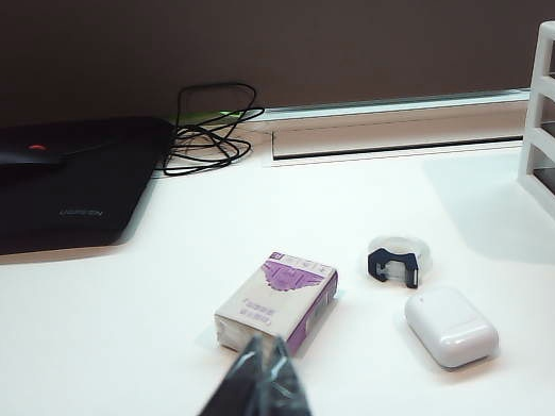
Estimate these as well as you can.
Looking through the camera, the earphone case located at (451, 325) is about 29.7 cm away.
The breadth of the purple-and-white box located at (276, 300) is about 5.6 cm.
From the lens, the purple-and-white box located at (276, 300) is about 31.3 cm away.
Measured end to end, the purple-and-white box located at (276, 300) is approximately 8.0 cm.
